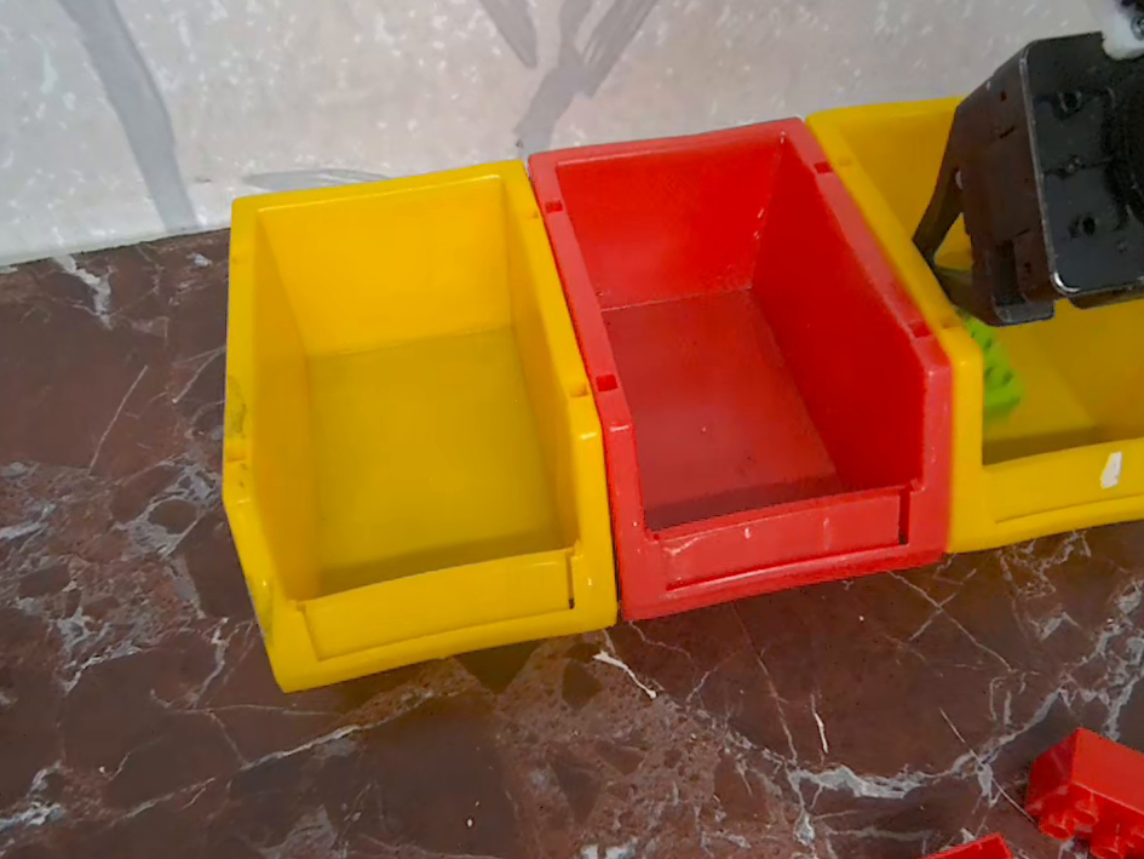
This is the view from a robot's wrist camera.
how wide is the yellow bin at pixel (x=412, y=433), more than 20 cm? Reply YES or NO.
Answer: NO
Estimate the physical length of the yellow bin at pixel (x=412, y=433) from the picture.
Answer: 18.1 cm
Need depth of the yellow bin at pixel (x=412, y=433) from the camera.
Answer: 36.2 cm
